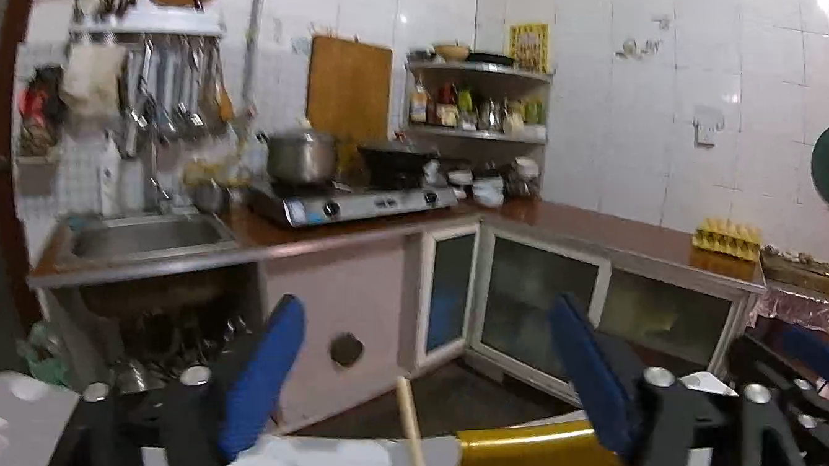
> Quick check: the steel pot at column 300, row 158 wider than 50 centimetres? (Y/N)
N
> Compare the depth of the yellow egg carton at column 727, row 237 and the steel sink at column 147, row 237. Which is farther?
The yellow egg carton is further.
